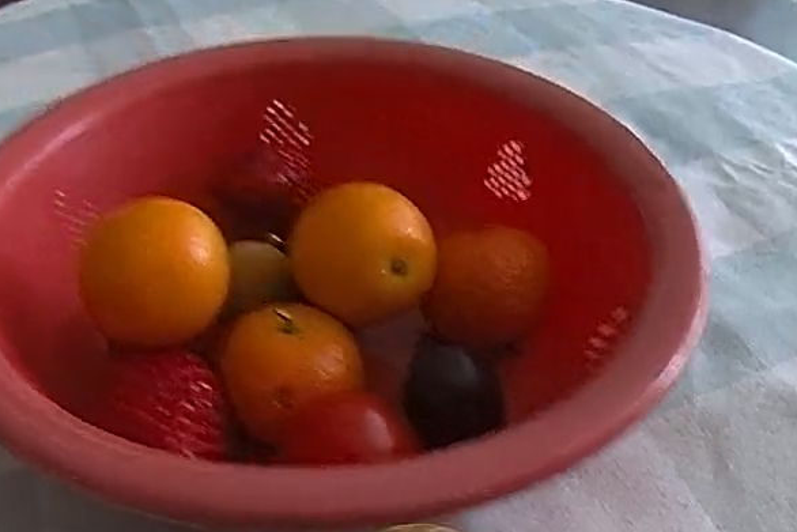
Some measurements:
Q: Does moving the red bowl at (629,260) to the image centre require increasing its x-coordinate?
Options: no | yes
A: no
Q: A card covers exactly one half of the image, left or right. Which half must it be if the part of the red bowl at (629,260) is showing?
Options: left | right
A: left
